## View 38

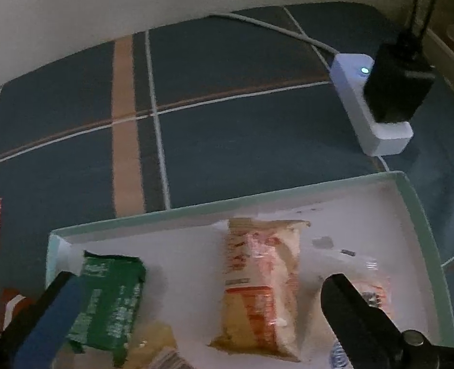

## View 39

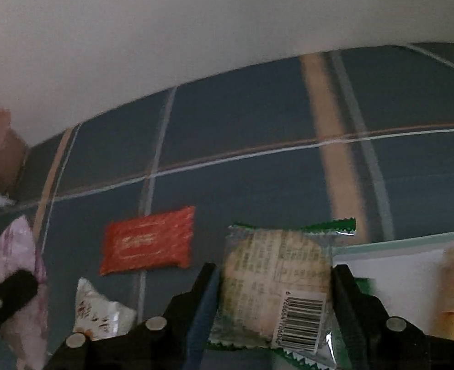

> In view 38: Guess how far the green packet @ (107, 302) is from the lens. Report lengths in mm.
~172 millimetres
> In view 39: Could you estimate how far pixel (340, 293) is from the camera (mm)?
~87 millimetres
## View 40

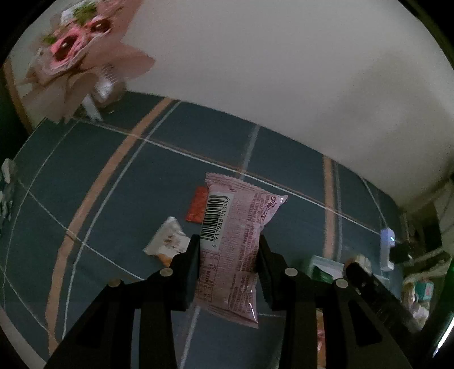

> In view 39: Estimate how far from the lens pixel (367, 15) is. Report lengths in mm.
~294 millimetres
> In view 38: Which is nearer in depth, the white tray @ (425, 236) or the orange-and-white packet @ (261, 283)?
the orange-and-white packet
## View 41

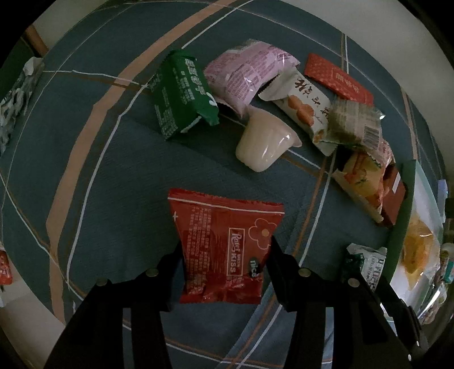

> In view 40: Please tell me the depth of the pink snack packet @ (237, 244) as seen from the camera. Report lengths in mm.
~101 millimetres
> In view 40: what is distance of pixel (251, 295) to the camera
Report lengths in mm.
~95 millimetres
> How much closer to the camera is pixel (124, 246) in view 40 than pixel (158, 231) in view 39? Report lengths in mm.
56 millimetres
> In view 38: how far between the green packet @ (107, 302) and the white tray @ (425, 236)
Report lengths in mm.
~243 millimetres
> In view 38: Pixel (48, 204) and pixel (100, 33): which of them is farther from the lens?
pixel (100, 33)
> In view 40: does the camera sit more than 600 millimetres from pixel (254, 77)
no
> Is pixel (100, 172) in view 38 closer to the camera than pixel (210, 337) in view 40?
no
